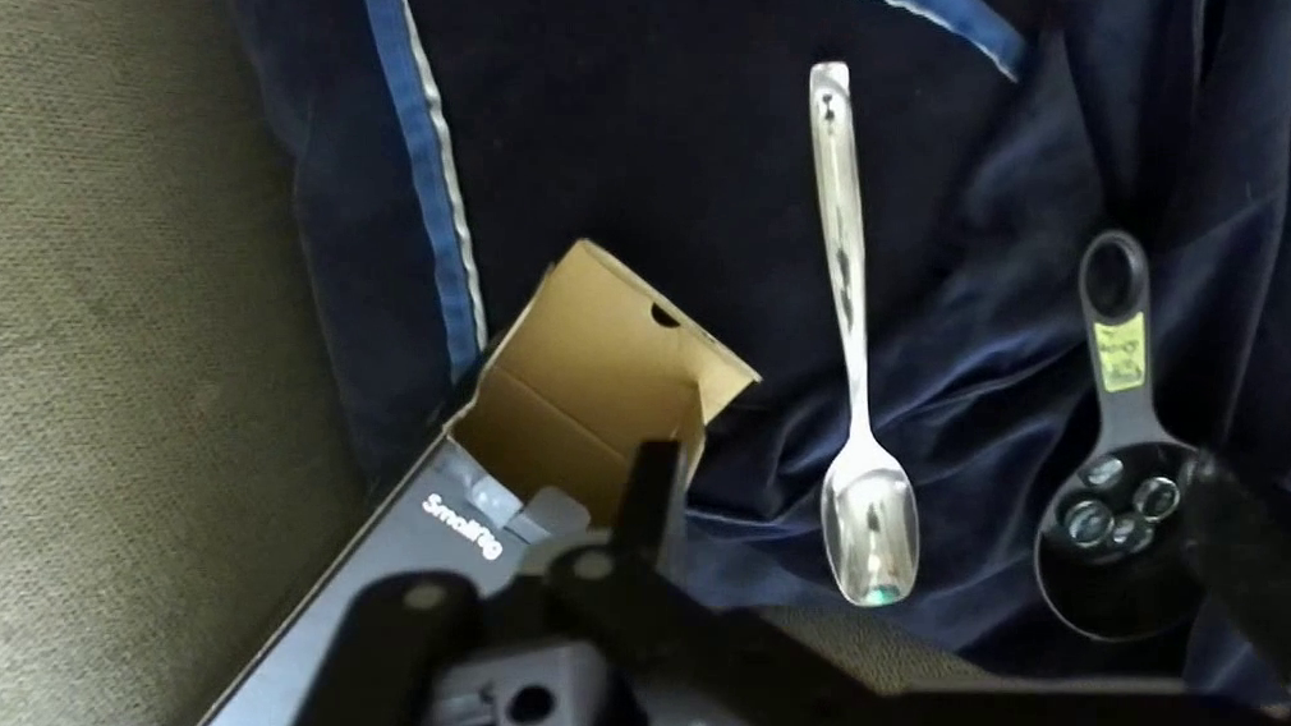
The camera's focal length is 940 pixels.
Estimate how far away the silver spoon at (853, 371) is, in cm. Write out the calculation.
True span ≈ 20.5 cm
Endpoints: (819, 64), (879, 606)
Span in the image = √((879 - 819)² + (606 - 64)²) = 545 px
Distance = focal length · true span / span in the image = 940 · 20.5 / 545 = 35.4 cm
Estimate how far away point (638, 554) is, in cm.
12.1
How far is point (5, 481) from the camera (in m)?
0.40
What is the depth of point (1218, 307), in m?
0.34
